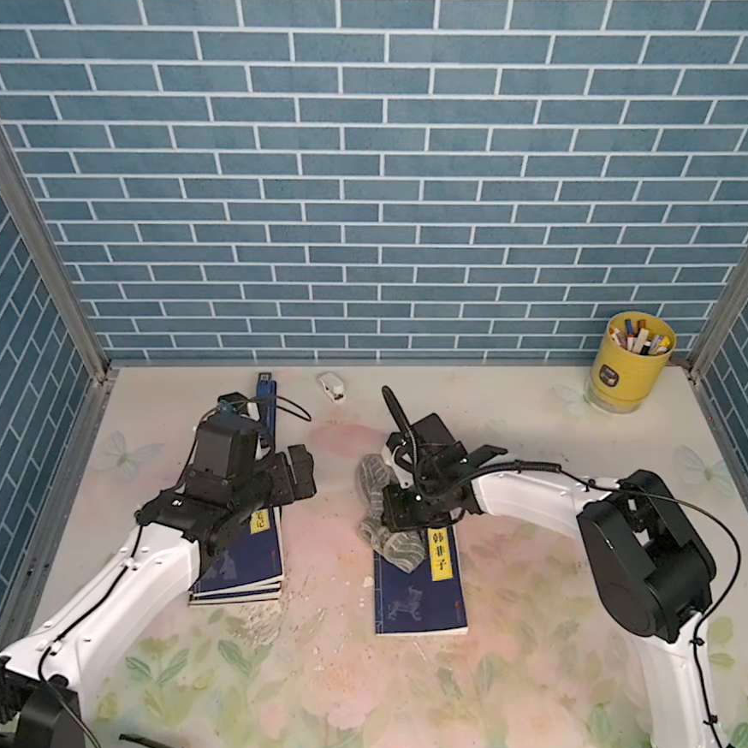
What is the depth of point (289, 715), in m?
0.825
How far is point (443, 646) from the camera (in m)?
0.882
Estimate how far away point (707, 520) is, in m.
0.548
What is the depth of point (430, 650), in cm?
88.2
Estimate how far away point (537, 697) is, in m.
0.845
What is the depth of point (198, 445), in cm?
64.5
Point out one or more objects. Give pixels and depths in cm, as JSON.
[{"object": "yellow pen holder cup", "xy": [629, 370], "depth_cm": 108.7}]
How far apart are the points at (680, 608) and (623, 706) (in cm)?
34.4
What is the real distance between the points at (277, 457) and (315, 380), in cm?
44.7
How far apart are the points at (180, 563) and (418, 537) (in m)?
0.475
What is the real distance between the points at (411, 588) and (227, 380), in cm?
54.7
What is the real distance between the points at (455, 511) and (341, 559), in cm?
26.9
